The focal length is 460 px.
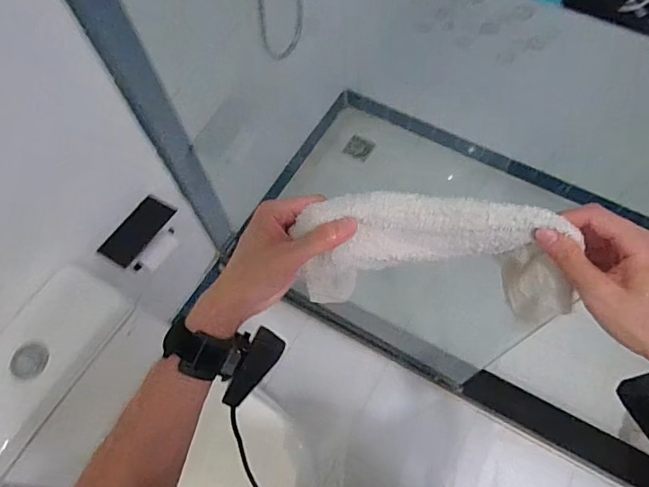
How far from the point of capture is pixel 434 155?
1628 mm

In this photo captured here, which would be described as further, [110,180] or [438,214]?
[110,180]

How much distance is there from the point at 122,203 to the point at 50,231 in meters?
0.173

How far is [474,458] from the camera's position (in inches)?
50.49

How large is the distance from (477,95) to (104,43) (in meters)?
1.200

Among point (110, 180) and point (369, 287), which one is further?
point (369, 287)

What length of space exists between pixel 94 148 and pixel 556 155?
1393mm

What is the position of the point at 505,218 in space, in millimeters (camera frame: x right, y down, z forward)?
(134, -18, 344)

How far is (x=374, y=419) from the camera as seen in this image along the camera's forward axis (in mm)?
1351

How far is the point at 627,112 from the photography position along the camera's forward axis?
1.456 meters

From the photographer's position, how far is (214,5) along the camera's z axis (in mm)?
908

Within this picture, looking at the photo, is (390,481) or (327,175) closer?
(390,481)

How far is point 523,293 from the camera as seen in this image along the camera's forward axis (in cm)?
39.3

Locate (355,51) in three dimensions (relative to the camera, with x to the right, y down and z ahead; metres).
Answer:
(0.105, -0.663, 1.599)

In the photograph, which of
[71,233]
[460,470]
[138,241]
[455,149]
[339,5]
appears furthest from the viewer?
[455,149]

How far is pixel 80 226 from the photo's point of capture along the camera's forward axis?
88.3 centimetres

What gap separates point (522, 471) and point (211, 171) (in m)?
1.148

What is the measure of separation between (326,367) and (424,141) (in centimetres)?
86.8

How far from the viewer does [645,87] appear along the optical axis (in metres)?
1.414

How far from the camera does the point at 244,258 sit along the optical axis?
371mm

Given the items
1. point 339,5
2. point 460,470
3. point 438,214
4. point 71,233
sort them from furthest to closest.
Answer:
point 339,5, point 460,470, point 71,233, point 438,214

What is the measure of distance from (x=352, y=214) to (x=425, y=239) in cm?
6.2

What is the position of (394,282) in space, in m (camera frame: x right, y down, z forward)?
(0.212, 0.119, 1.401)
